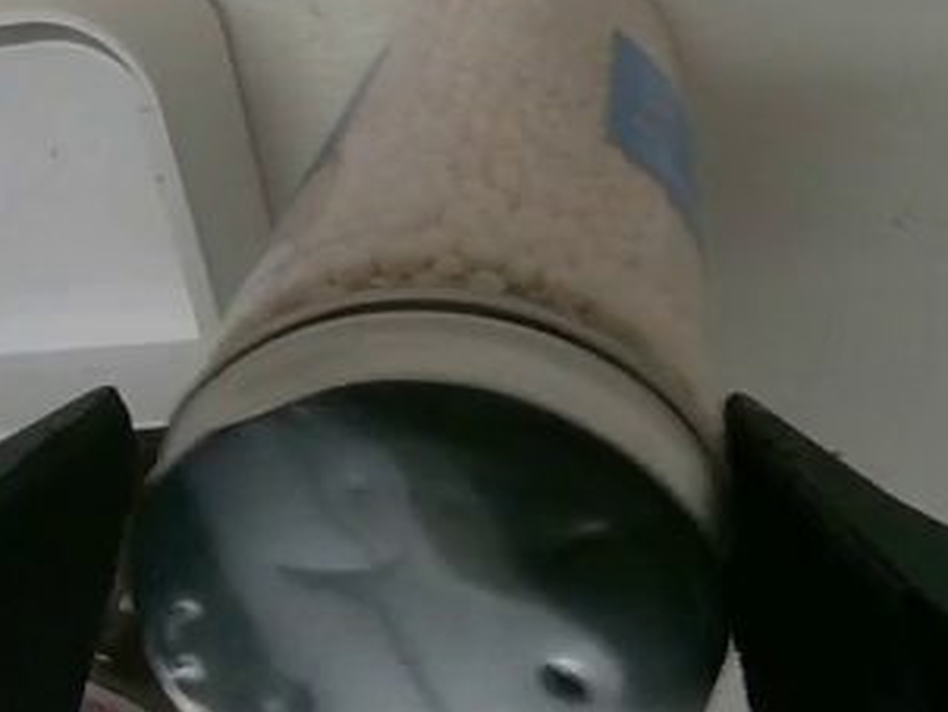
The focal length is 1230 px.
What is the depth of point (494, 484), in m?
0.10
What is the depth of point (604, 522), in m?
0.10
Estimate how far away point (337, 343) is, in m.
0.10
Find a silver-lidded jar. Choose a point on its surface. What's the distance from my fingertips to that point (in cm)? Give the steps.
Where the fingertips would meet: pixel (419, 419), depth ≈ 14.9 cm
Silver-lidded jar: pixel (425, 544), depth ≈ 10.2 cm
Forward = object depth - fingertip depth = 10.2 - 14.9 = -4.7 cm
Right of the fingertips ≈ 0.2 cm
Down from the fingertips ≈ 0.5 cm
Straight-line distance = √(forward² + right² + down²) = √((-4.7)² + 0.2² + 0.5²) = 4.7 cm
